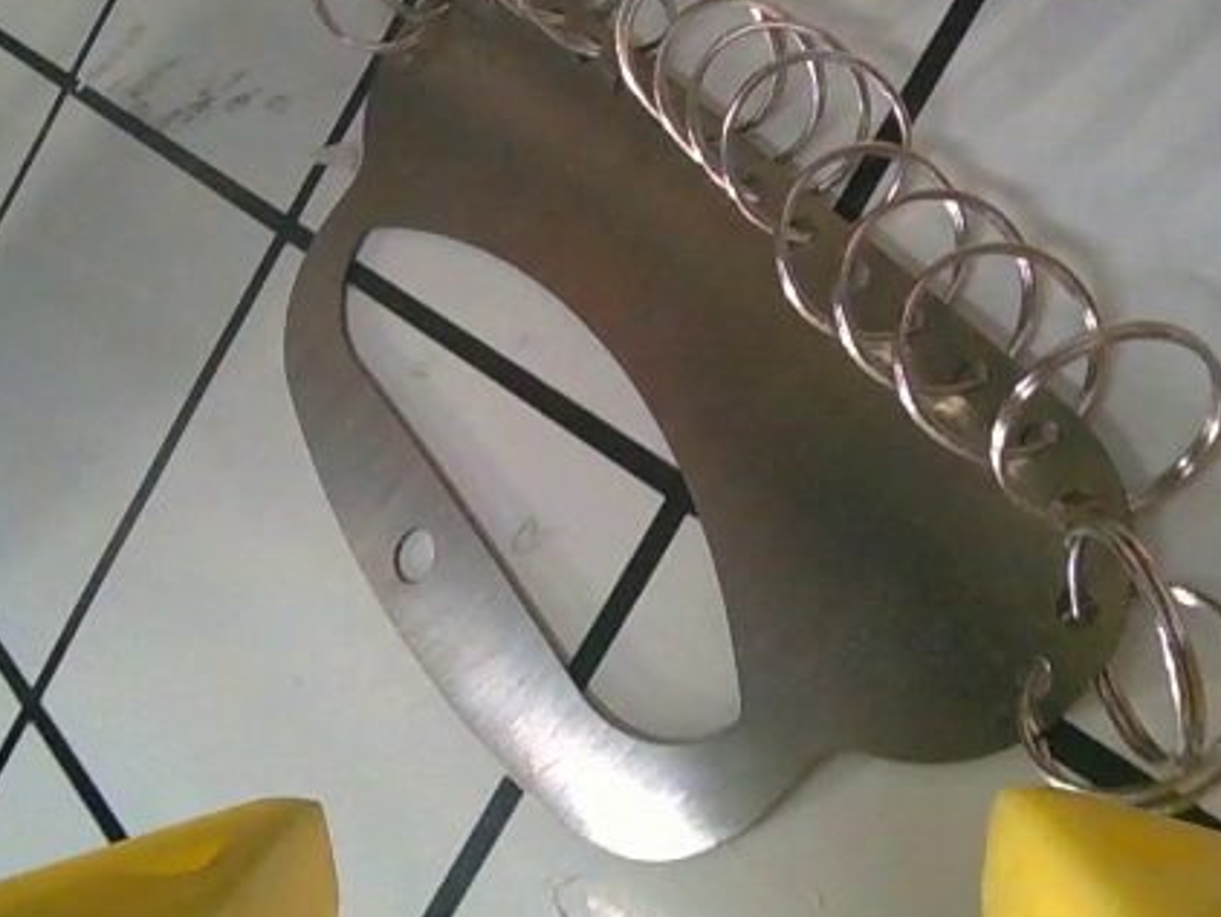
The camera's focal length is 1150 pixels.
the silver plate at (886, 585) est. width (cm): 7.0
